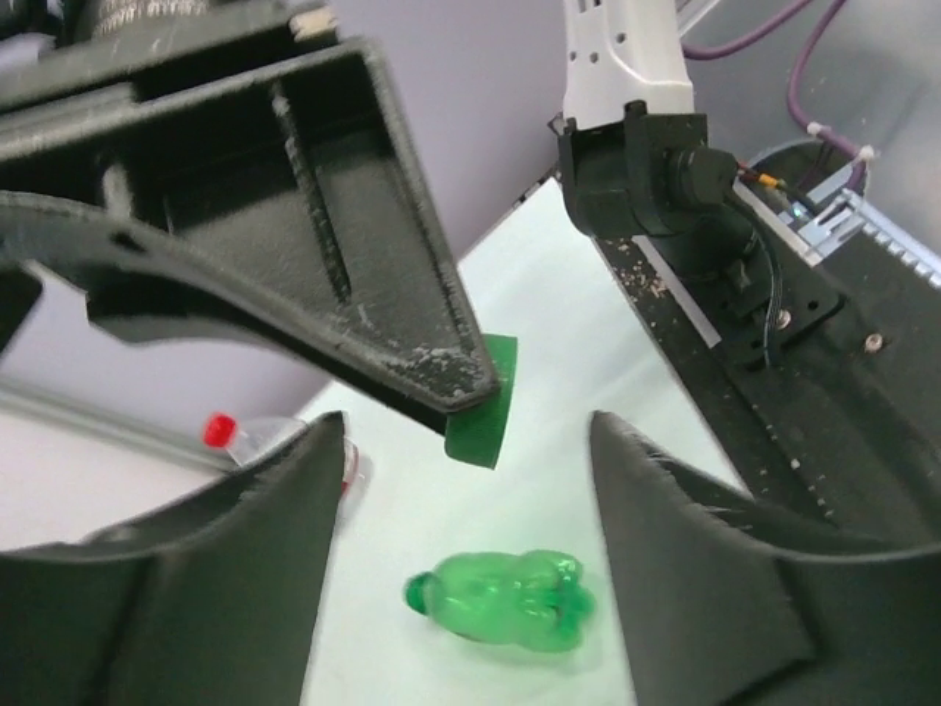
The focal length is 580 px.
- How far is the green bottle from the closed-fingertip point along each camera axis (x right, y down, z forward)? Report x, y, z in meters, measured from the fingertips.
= 0.034, 0.134, 0.205
